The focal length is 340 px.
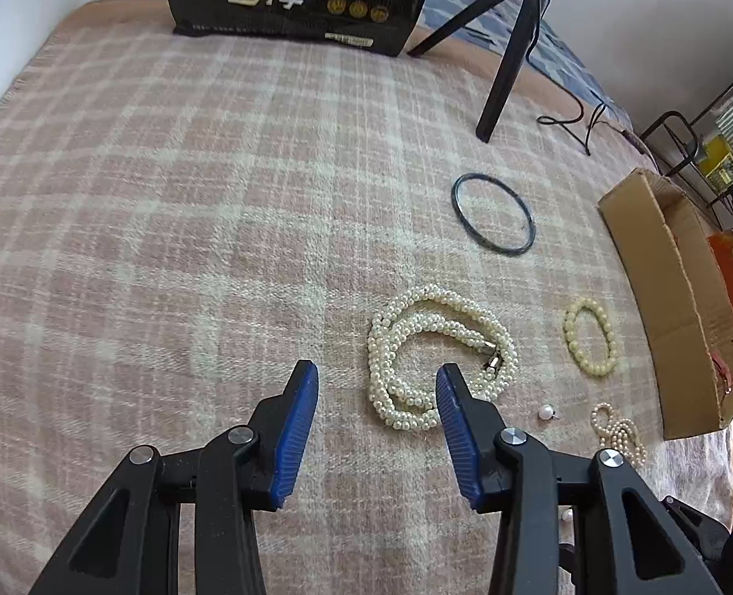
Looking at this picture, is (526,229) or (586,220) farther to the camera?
(586,220)

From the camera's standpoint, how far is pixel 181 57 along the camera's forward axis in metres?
0.199

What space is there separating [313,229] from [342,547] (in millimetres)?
158

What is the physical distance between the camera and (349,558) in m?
0.122

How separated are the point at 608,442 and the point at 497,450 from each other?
0.191 meters

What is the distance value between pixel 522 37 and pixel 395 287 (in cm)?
24.2

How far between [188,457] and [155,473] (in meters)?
0.012

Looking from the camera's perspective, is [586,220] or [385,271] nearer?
[385,271]

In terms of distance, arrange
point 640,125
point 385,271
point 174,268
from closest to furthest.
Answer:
point 174,268 < point 385,271 < point 640,125

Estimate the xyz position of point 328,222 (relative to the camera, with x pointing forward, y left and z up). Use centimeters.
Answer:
(18.0, 2.1, 4.0)

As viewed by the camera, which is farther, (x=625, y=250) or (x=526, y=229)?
(x=625, y=250)

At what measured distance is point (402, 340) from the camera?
15.8 cm

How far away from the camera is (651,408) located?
0.206m

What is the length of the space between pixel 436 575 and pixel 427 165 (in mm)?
251

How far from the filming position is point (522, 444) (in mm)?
71

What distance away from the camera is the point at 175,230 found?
0.499 feet

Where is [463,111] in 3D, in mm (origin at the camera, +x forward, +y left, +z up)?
(268, -88, 168)

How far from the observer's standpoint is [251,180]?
17.6 cm

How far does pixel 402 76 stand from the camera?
10.33 inches

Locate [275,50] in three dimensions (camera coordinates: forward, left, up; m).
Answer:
(0.231, 0.081, 0.213)

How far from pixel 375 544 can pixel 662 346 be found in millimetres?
279

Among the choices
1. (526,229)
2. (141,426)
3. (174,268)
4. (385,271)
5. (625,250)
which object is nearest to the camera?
(141,426)

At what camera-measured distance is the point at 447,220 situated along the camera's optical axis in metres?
0.207
